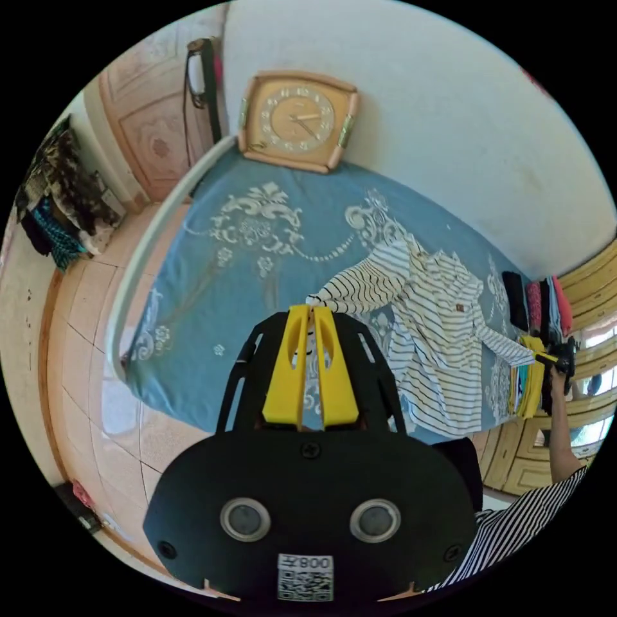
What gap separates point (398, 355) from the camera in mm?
422
